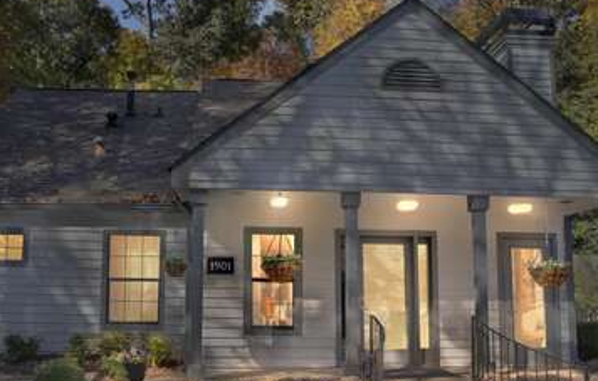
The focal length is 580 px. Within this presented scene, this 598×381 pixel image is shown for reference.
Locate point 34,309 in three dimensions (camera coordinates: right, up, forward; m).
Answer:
(-5.66, -2.54, 11.74)

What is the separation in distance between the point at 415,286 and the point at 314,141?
3.51 m

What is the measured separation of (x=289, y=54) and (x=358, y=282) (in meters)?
27.6

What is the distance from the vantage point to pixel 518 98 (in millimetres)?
10447

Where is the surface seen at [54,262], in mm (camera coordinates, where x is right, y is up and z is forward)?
(-5280, -1556, 11988)

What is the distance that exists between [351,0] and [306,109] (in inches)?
1061

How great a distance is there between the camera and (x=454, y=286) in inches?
439

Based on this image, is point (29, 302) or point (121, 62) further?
point (121, 62)

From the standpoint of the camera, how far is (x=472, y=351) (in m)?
9.43

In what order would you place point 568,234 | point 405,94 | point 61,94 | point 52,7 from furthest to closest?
1. point 52,7
2. point 61,94
3. point 568,234
4. point 405,94

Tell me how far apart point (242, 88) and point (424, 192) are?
7942 mm

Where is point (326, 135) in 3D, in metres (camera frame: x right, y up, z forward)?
(0.44, 0.90, 9.81)

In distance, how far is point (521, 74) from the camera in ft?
42.0

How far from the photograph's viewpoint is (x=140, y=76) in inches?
1238

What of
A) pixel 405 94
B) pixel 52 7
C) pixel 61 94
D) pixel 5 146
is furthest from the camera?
pixel 52 7

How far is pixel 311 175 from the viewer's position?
962 centimetres

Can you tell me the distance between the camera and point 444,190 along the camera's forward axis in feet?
32.5

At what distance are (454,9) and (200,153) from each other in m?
34.7

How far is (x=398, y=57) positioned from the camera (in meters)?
10.3

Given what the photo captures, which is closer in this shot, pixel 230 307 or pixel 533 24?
pixel 230 307

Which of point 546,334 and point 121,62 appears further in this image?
point 121,62

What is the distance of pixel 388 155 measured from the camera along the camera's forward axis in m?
9.89

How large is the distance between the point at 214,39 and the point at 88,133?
660 inches
